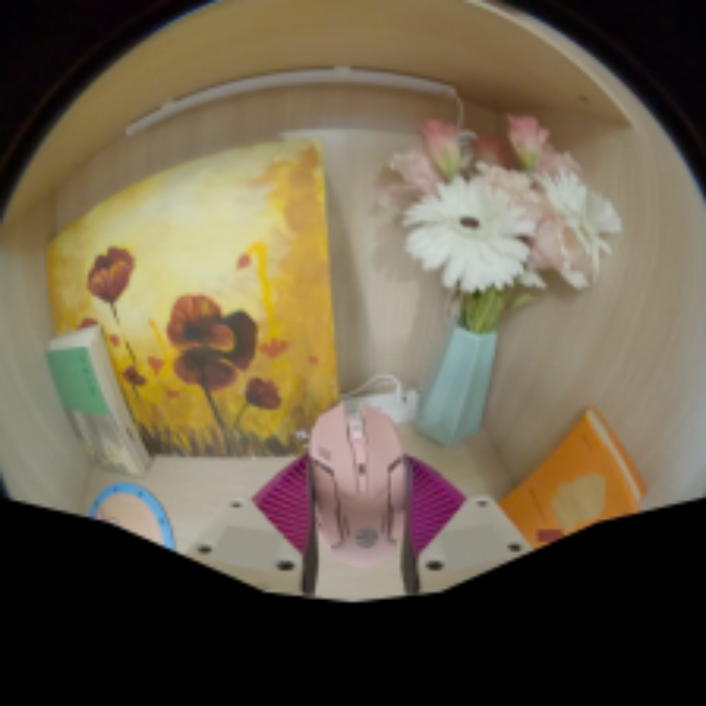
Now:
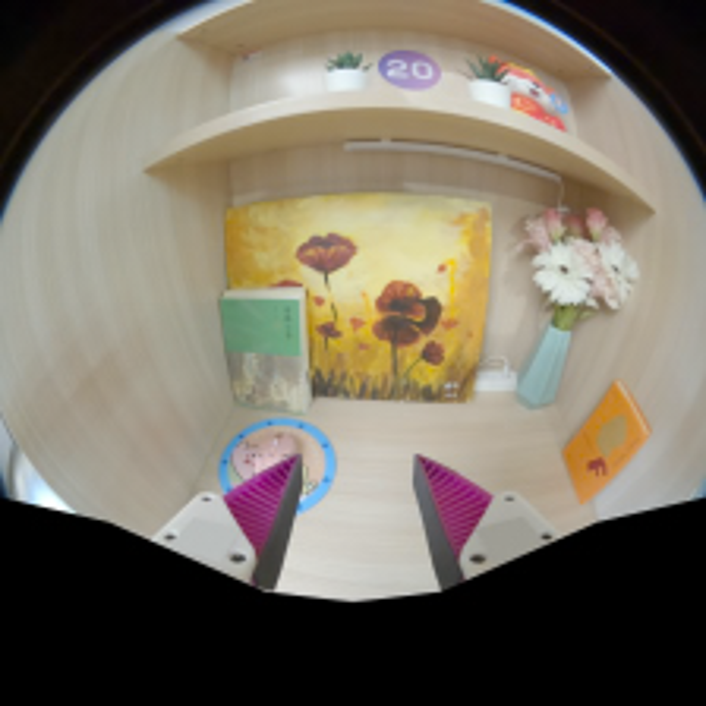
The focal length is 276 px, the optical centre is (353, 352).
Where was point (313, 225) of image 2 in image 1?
[97, 242]
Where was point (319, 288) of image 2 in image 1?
[111, 323]
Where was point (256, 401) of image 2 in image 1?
[102, 463]
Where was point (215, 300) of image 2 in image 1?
[43, 355]
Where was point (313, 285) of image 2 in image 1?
[106, 320]
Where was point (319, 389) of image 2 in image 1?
[152, 446]
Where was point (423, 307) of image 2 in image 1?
[229, 329]
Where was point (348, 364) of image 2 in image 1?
[165, 416]
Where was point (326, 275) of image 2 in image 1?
[112, 305]
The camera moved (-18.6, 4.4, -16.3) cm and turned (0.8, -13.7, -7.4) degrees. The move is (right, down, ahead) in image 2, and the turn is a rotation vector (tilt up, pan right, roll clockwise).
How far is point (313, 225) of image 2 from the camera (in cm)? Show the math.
Same point in image 1: (97, 242)
Lens distortion: too large to triangulate
Estimated depth ≈ 44.3 cm
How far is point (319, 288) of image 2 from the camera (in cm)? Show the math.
Same point in image 1: (111, 323)
Lens distortion: too large to triangulate
Estimated depth ≈ 48.8 cm
